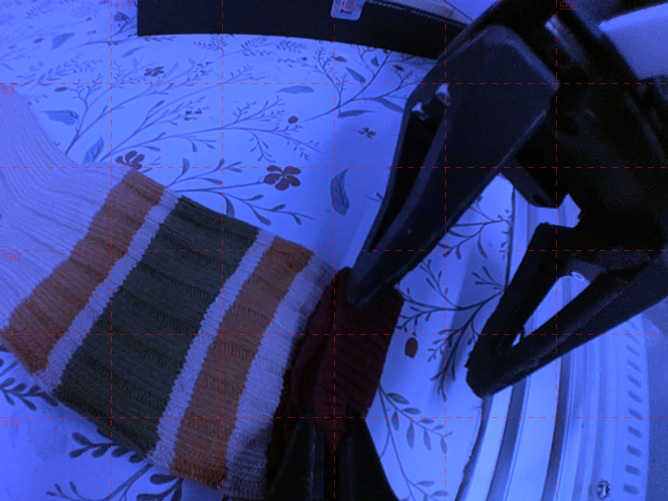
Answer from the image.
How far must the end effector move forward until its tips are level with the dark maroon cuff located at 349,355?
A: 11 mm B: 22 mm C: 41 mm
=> A
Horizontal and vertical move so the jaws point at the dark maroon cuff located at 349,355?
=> Right: 5 mm, then up: 18 mm
